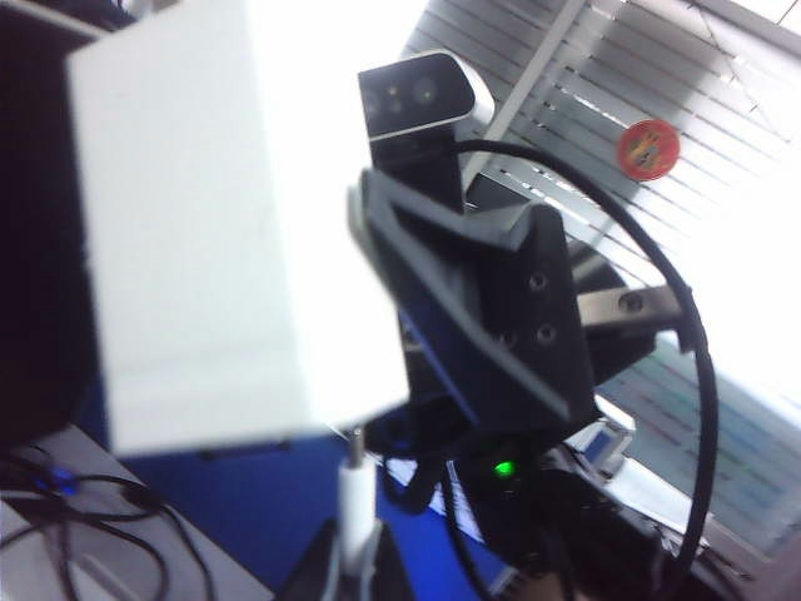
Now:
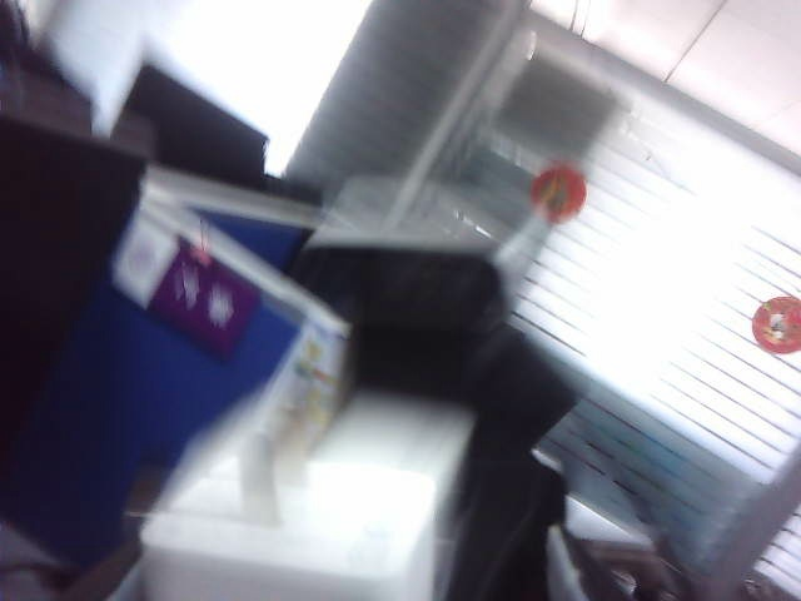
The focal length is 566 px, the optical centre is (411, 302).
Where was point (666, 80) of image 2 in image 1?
[779, 22]
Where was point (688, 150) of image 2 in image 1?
[799, 102]
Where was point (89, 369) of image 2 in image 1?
hidden
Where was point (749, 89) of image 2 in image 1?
out of view
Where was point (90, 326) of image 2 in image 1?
hidden
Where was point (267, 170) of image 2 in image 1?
hidden
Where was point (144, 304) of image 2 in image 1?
hidden
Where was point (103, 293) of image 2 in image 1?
hidden
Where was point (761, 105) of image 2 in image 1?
out of view
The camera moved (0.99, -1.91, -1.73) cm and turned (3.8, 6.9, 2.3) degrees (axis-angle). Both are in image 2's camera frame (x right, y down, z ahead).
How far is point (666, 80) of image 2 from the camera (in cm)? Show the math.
Match in image 1: (779, 22)
Lens distortion: small
With the camera's turn undone = (779, 22) rotated by (-3.8, -6.9, -2.3) degrees = (670, 72)
Disparity in y = 72 - 80 = -8 px, too small to triangulate
Depth ≈ 167.4 cm
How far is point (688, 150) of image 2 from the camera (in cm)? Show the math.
Match in image 1: (799, 102)
Lens distortion: small
With the camera's turn undone = (799, 102) rotated by (-3.8, -6.9, -2.3) degrees = (693, 143)
Disparity in y = 143 - 150 = -7 px, too small to triangulate
Depth ≈ 162.4 cm
